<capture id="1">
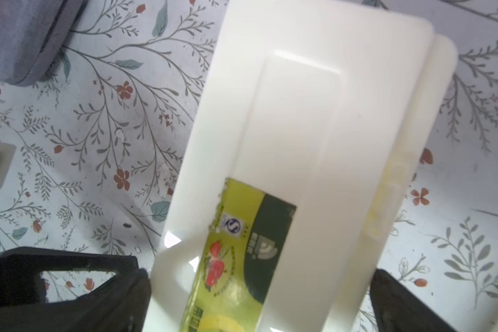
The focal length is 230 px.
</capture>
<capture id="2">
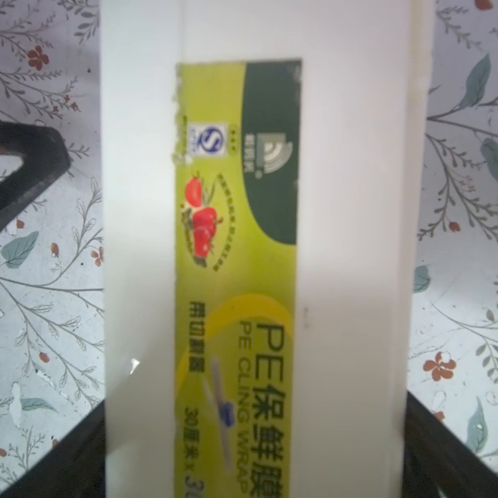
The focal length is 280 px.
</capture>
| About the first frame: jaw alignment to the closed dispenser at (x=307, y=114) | Right 0.7 inches, then up 2.5 inches |
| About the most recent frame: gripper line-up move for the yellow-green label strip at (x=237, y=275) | Left 0.2 inches, then up 2.1 inches |
